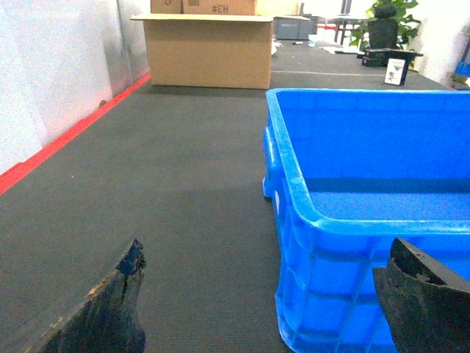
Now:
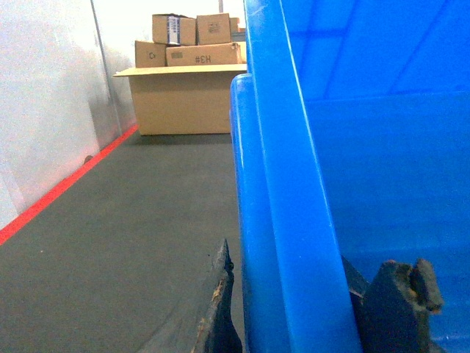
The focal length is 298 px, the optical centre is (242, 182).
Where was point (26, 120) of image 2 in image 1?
[47, 55]
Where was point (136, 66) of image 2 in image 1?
[152, 12]
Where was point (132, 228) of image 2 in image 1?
[154, 163]
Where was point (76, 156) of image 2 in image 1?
[91, 98]
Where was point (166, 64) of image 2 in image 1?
[182, 11]
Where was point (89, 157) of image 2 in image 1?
[103, 101]
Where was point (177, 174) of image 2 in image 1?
[192, 121]
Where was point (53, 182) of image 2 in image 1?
[71, 121]
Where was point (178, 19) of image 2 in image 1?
out of view
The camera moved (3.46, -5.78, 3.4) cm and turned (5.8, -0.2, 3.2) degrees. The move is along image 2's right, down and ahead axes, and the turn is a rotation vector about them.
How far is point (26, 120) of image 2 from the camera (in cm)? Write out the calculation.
Same point in image 1: (47, 55)
Lens distortion: small
With the camera's turn undone = (47, 55) rotated by (-5.8, 0.2, -3.2) degrees = (50, 100)
Parallax in x = 50 - 26 = 24 px
Pixels from centre = 50 - 242 = -192 px
Depth = (focal length * move right - pixels from centre * move ahead) / parallax = (298 * 3.46 - (-192) * 3.4) / 24 = (1031.08 - (-652.8)) / 24 = 1683.88 / 24 = 70.2 cm
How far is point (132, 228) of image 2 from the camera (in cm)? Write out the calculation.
Same point in image 1: (154, 163)
Lens distortion: small
With the camera's turn undone = (154, 163) rotated by (-5.8, 0.2, -3.2) degrees = (155, 198)
Parallax in y = 198 - 228 = -30 px
Pixels from centre = 198 - 182 = 16 px
Depth = (focal length * move down - pixels from centre * move ahead) / parallax = (298 * (-5.78) - 16 * 3.4) / (-30) = (-1722.44 - 54.4) / (-30) = -1776.84 / (-30) = 59.2 cm
